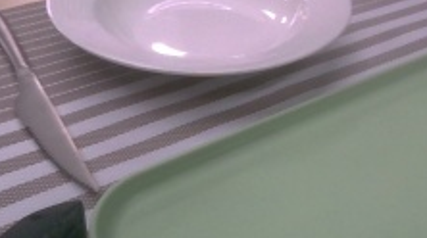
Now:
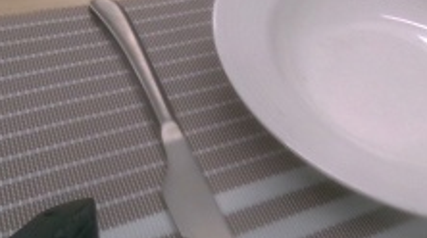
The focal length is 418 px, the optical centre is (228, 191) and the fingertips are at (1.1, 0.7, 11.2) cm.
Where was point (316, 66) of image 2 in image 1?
[138, 25]
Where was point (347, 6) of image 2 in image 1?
out of view
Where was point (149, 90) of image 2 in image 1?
[11, 53]
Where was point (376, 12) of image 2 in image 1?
out of view
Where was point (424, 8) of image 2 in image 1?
out of view
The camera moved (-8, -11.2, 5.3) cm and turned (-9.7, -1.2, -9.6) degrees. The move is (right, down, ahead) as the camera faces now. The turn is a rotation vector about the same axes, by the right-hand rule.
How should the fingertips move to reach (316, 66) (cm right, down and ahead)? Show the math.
Same point in image 1: (138, 25)
Lens distortion: small
With the camera's turn undone = (138, 25) rotated by (9.7, 1.2, 9.6) degrees = (177, -76)
Shift in y = -76 − 66 = -142 px
Pixels from centre = -76 − 191 = -267 px
Depth = (focal length × move down − pixels from centre × move ahead) / shift = (418 × (-11.2) − (-267) × 5.3) / (-142) = (-4681.6 − (-1415.1)) / (-142) = -3266.5 / (-142) = 23.0 cm
Right of the camera = (x − centre x) × depth / focal length = (316 − 228) × 23.0 / 418 = 4.8 cm
Down from the camera = (y − centre y) × depth / focal length = (66 − 191) × 23.0 / 418 = -6.9 cm
Offset = (right, down, depth) − fingertips = (4.8, -6.9, 23.0) − (1.1, 0.7, 11.2) = (3.7, -7.6, 11.8) cm
Would closing now pinch that exact spot? no
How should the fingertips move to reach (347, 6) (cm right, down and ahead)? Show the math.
Same point in image 1: out of view, so can't triangulate
Depth ≈ 24.9 cm
Right of the camera = (x − centre x) × depth / focal length = (347 − 228) × 24.9 / 418 = 7.1 cm
Down from the camera = (y − centre y) × depth / focal length = (6 − 191) × 24.9 / 418 = -11.0 cm
Offset = (right, down, depth) − fingertips = (7.1, -11.0, 24.9) − (1.1, 0.7, 11.2) = (6.0, -11.7, 13.7) cm
Would closing now pinch that exact spot? no
